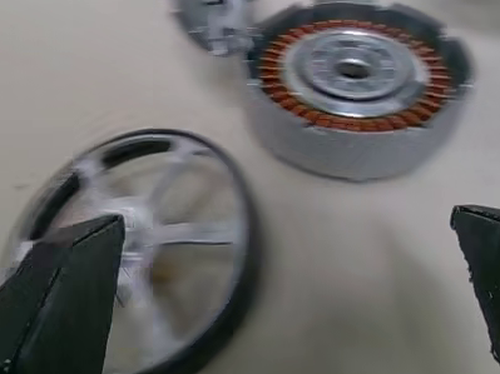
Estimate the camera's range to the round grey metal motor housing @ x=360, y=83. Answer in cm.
18.8 cm
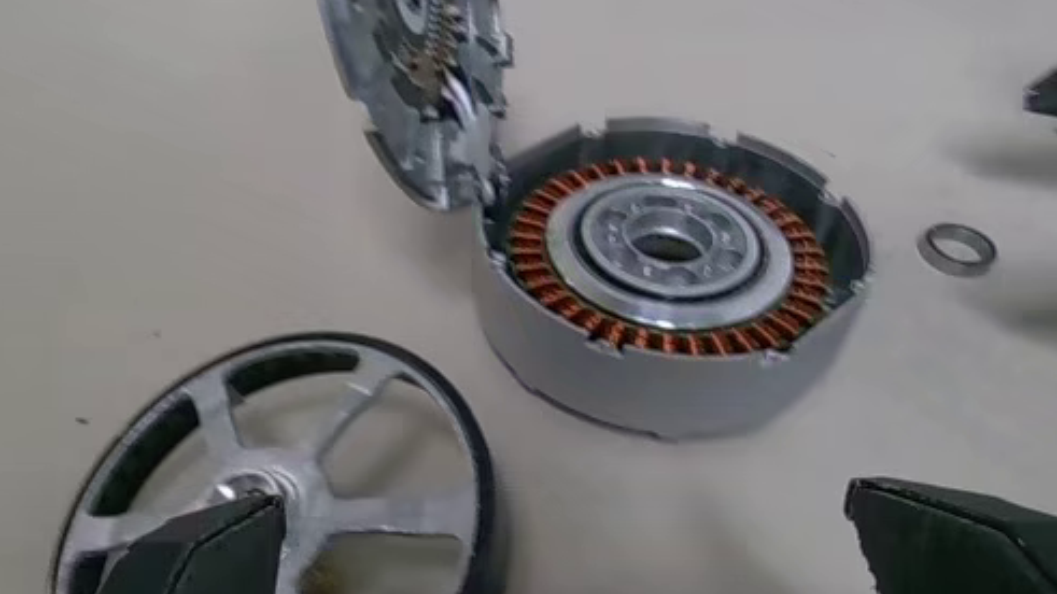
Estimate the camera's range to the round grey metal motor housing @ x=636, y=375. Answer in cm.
17.4 cm
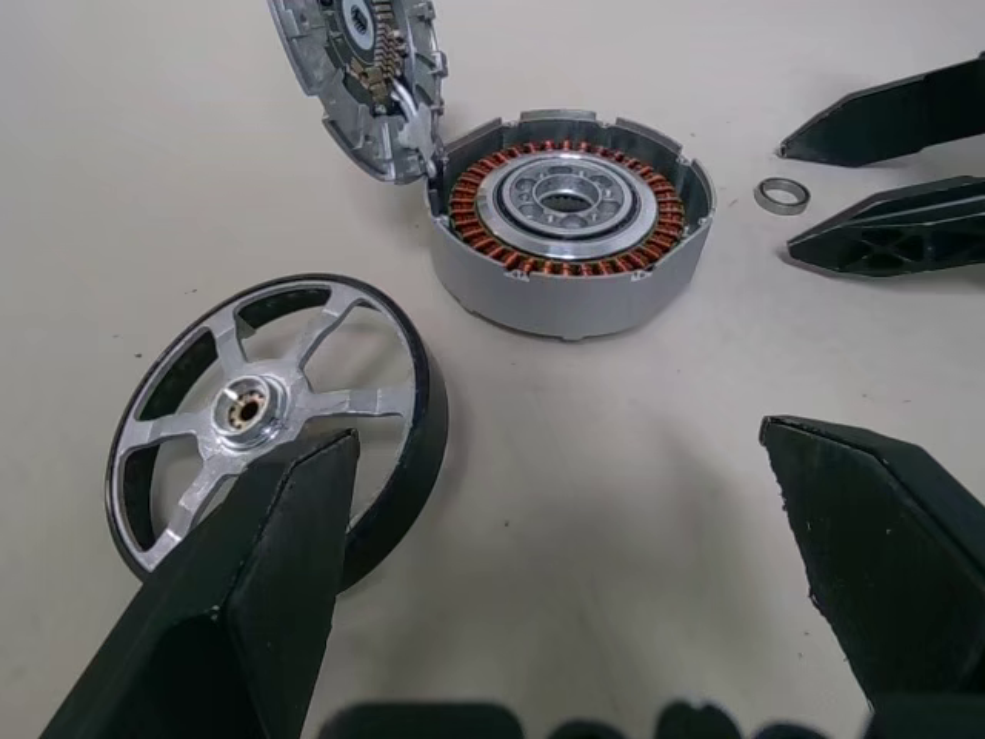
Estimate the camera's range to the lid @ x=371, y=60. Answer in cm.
16.3 cm
